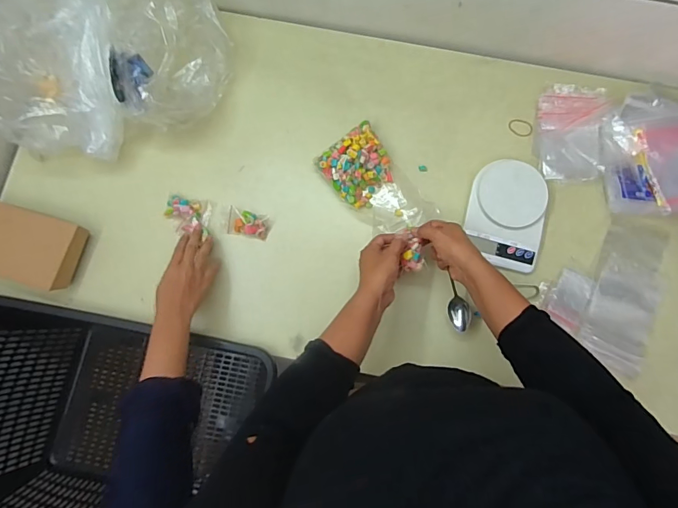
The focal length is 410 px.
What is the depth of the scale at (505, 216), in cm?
69.0
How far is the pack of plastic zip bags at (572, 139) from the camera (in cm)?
71.9
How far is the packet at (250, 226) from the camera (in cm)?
69.5
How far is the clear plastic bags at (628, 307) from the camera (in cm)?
67.8
